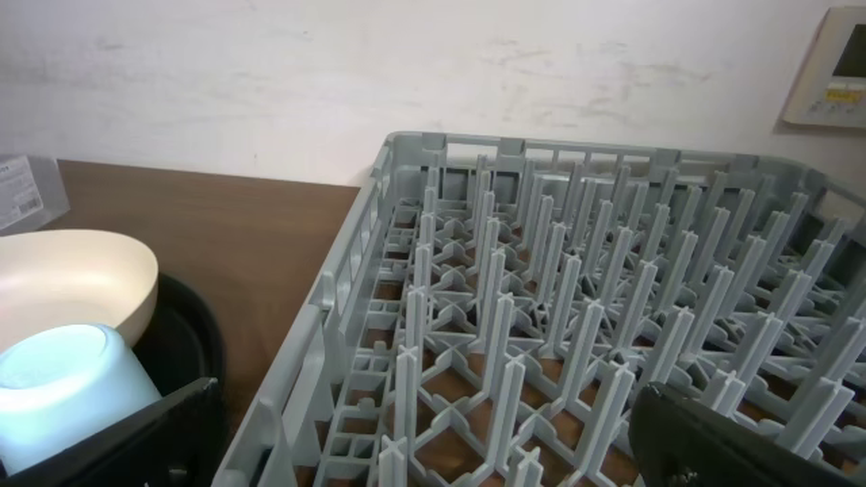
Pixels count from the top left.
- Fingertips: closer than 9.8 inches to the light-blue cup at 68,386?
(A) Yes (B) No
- A
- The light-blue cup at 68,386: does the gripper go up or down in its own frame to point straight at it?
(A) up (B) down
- B
